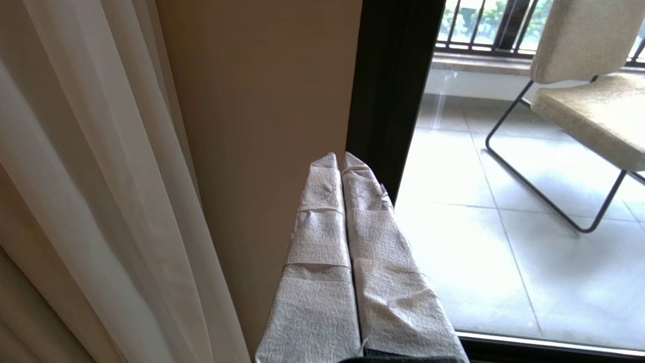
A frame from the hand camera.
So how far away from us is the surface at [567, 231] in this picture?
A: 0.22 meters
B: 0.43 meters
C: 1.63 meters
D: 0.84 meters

C

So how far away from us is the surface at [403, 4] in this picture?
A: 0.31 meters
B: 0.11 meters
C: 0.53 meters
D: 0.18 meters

C

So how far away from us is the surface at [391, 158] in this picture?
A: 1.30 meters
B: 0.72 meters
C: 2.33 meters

B

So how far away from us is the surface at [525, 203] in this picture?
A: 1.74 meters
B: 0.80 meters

A

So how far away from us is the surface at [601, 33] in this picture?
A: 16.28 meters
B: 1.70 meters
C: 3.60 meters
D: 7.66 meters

B

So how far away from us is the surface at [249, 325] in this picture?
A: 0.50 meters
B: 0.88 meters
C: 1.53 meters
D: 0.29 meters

B

